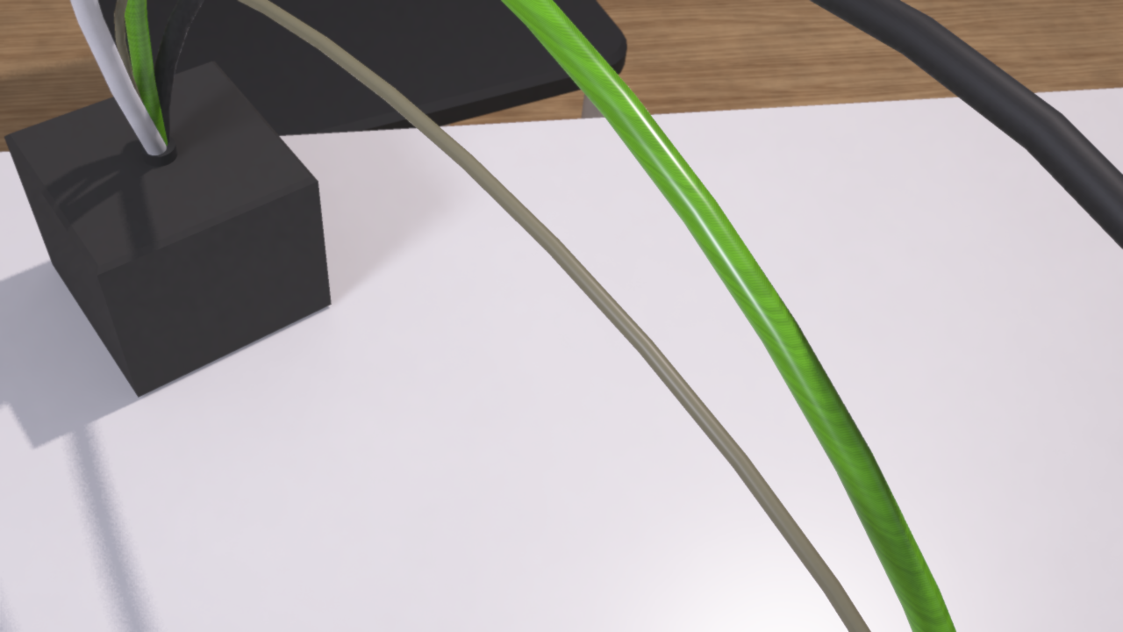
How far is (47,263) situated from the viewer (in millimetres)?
514

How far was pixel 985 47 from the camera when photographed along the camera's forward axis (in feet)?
6.16

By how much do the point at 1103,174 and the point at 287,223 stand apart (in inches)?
13.38

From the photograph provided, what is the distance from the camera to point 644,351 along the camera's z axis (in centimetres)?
19.9

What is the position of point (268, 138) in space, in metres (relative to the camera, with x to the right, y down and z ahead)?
(-0.117, -0.071, 0.463)

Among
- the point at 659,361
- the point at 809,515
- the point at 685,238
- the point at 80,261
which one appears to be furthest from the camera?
the point at 685,238

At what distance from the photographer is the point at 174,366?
47.2cm

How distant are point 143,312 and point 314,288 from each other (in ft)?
0.25

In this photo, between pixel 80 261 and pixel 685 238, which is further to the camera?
pixel 685 238

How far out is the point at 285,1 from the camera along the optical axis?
3.446ft

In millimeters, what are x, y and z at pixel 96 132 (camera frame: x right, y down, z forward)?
(-184, -73, 457)

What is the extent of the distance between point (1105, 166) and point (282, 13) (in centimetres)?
17.3

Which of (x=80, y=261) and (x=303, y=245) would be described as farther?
(x=303, y=245)

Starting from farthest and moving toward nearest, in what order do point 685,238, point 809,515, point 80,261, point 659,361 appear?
1. point 685,238
2. point 809,515
3. point 80,261
4. point 659,361

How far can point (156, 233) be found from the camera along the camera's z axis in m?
0.42

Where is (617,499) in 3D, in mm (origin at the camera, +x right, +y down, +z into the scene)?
(22, 73, 462)

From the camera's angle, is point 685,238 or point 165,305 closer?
point 165,305

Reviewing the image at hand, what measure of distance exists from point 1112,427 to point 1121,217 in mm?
371

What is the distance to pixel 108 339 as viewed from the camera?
0.47 metres

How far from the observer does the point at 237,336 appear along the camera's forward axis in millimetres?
484

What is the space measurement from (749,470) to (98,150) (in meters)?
0.35

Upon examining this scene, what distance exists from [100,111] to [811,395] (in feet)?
1.17

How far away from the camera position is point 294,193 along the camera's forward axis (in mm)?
449
